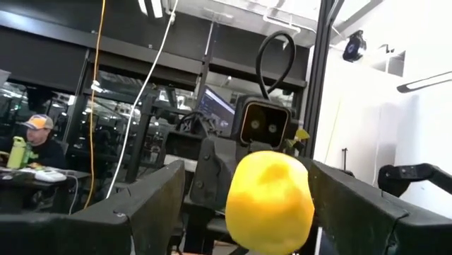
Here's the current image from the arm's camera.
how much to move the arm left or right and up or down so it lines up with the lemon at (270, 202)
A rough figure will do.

Right: 1cm / down: 1cm.

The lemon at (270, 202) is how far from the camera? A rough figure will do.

10cm.

